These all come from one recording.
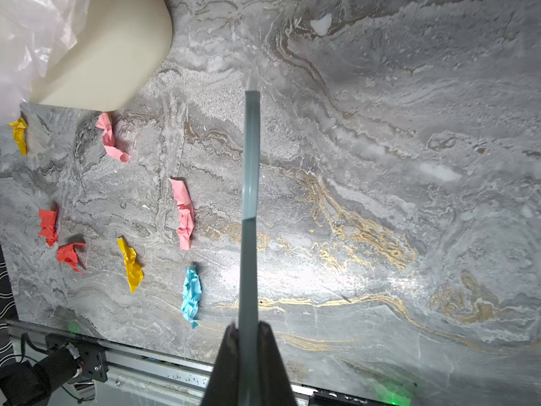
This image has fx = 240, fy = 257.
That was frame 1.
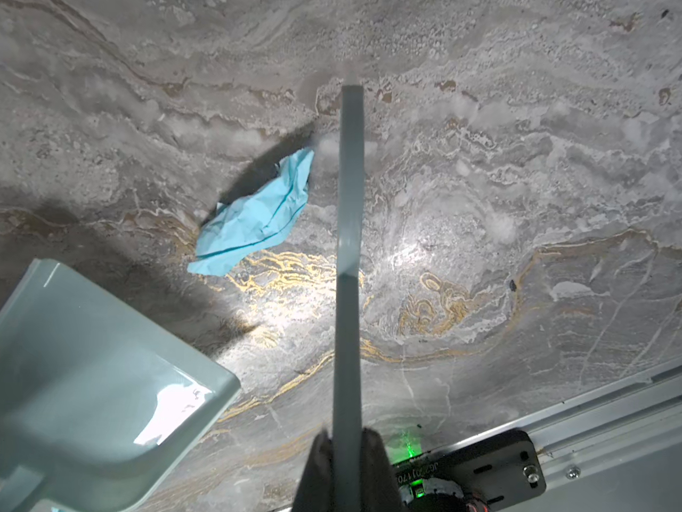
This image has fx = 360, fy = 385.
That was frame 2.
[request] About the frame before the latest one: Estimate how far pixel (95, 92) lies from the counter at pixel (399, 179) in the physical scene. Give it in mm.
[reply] 364mm
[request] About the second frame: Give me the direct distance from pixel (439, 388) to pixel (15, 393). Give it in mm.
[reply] 278mm
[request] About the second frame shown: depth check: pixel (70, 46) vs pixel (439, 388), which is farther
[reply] pixel (439, 388)
